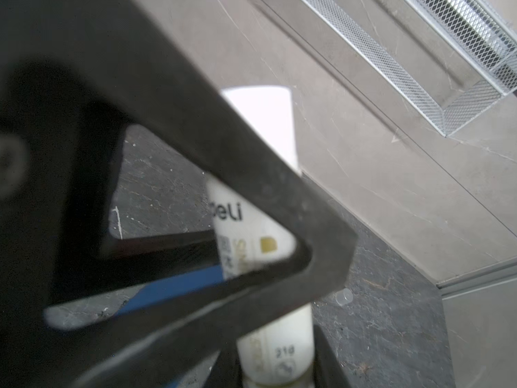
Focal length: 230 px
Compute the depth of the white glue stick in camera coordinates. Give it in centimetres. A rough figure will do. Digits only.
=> 6
